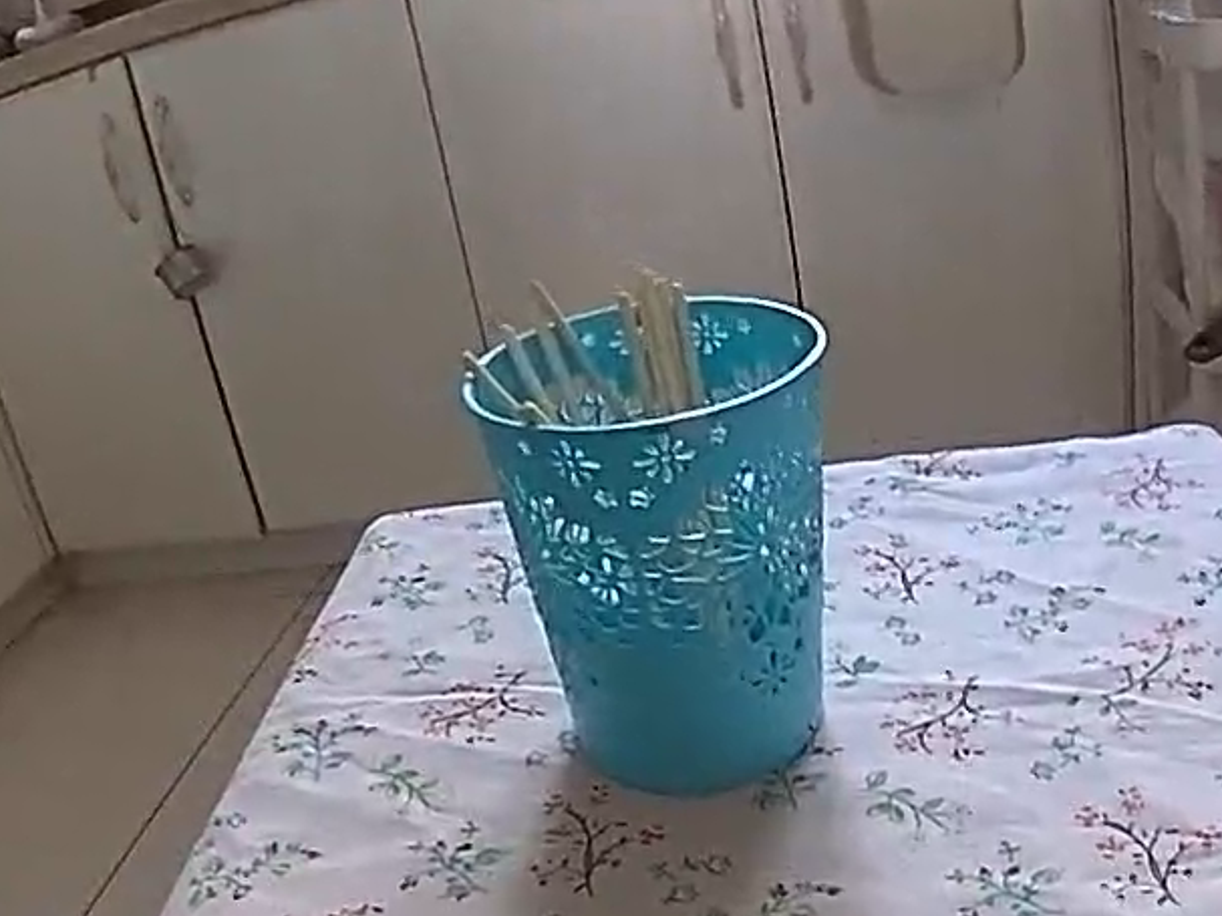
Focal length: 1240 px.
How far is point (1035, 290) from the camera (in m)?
1.244
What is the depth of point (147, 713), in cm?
144.2
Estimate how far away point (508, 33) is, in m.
1.209
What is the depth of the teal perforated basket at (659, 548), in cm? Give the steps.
Physical span ~ 10.7 cm
Edge pixels: (534, 603), (821, 508)
Span in pixels = sqrt((821 - 534)**2 + (603 - 508)**2) = 302 px
Depth = focal length * physical span / span in pixels = 1240 * 10.7 / 302 = 43.9 cm
